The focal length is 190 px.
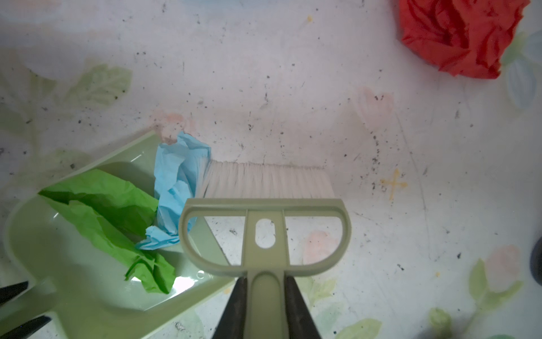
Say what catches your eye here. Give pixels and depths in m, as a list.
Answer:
- pale green brush (264,211): 0.106 m
- blue scrap (173,181): 0.139 m

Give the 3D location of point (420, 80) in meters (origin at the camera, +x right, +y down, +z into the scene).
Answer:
(0.136, -0.081, 0.166)

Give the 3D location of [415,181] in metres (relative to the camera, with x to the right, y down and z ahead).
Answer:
(0.137, 0.002, 0.173)

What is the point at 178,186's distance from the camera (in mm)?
140

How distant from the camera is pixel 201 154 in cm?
15.1

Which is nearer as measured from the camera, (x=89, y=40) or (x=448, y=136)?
(x=89, y=40)

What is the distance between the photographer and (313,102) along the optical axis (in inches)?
6.32

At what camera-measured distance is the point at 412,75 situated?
0.165m

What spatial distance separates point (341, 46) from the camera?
159mm

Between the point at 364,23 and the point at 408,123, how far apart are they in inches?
3.46

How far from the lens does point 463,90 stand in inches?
6.67

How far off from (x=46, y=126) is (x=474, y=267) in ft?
1.293

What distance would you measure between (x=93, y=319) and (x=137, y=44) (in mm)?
204

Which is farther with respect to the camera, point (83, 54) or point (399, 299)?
point (399, 299)

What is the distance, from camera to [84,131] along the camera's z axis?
0.149m

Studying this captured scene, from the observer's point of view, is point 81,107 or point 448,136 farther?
point 448,136

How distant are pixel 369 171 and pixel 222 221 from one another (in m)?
0.135

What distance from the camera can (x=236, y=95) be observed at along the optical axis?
0.155m
